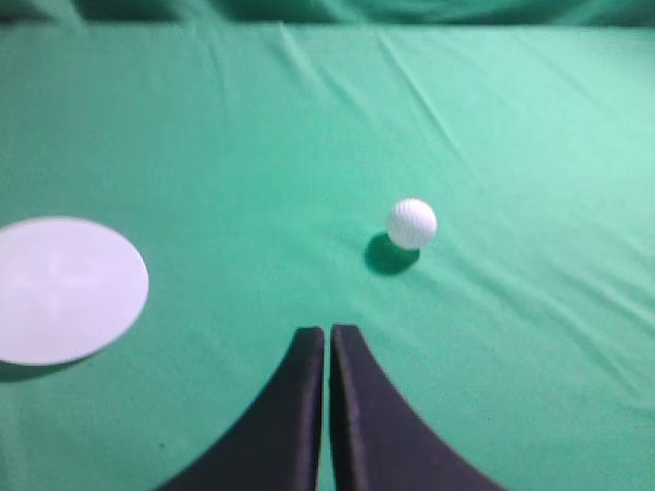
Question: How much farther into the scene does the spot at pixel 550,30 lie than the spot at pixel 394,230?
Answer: 14.8 inches

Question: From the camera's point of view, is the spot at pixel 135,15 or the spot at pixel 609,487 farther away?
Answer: The spot at pixel 135,15

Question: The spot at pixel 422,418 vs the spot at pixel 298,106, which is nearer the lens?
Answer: The spot at pixel 422,418

